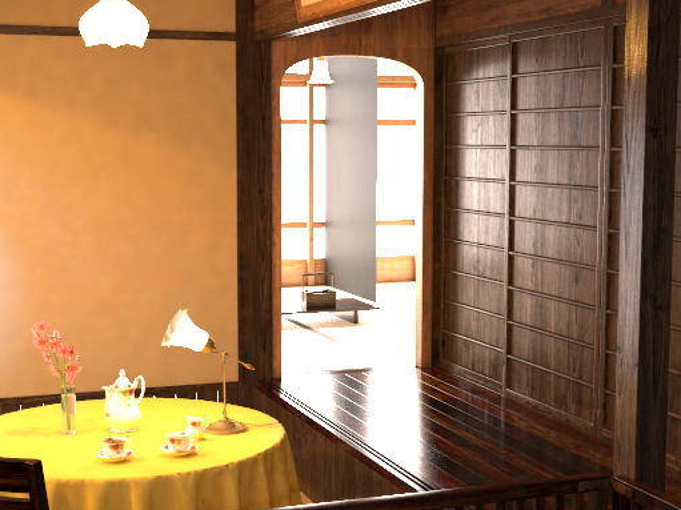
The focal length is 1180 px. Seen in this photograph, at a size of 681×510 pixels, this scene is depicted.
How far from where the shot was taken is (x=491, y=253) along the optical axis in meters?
6.82

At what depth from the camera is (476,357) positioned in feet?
23.1

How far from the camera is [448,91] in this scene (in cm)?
728

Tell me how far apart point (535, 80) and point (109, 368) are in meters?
2.87

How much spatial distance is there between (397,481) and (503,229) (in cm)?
208

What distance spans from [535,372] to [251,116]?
221cm

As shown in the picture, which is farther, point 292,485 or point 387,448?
point 387,448

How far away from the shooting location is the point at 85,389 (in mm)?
6724

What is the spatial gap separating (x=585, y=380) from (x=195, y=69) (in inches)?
111

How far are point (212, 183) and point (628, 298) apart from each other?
3.85 meters

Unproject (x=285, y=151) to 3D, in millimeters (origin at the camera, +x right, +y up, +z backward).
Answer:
(-730, 1388, -15797)

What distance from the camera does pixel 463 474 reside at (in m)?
5.08

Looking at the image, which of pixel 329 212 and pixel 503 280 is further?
pixel 329 212

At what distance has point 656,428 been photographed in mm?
3406

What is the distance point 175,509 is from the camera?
4.19 meters

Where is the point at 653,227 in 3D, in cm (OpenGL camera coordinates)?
(88, 8, -334)

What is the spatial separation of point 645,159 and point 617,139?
7.40 feet

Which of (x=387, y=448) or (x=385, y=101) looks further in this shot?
(x=385, y=101)

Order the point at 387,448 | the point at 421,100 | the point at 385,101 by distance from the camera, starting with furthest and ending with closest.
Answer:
1. the point at 385,101
2. the point at 421,100
3. the point at 387,448

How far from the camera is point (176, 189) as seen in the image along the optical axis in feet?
22.3

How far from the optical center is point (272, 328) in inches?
279

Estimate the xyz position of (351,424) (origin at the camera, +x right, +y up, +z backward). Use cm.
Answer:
(5, -86, -598)

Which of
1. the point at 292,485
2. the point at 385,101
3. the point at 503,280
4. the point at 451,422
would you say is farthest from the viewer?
the point at 385,101
